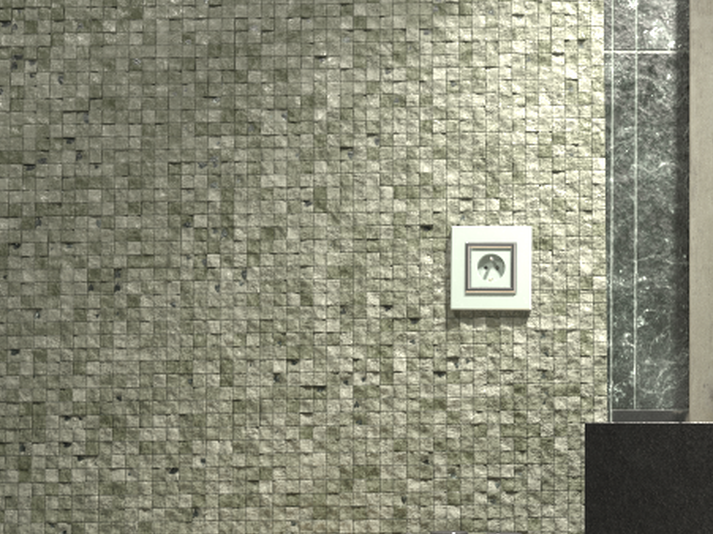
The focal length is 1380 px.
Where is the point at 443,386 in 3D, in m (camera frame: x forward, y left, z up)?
(2.13, -0.13, -0.18)

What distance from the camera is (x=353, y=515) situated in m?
2.13

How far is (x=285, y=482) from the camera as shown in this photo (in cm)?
217

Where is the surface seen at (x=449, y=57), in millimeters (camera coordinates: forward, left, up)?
(2186, -147, 324)

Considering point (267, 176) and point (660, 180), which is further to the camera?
point (267, 176)

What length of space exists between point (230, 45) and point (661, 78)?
0.67 metres

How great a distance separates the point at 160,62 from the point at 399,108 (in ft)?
1.24

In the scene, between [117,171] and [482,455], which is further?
[117,171]

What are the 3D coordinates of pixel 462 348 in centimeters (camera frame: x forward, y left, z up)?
(213, -16, -12)

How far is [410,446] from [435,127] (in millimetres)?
493

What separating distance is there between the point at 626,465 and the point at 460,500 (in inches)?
26.7

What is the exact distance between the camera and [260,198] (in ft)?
7.31

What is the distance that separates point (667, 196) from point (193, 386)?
0.78 metres

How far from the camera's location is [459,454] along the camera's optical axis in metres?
2.11

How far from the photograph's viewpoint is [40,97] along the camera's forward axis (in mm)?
2324

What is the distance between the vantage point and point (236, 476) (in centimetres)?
218

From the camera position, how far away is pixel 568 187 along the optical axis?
6.96 feet

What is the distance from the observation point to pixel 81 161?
230 cm

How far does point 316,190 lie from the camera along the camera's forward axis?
2.21 metres

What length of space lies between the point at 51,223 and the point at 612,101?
885 millimetres

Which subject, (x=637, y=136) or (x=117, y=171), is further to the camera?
(x=117, y=171)
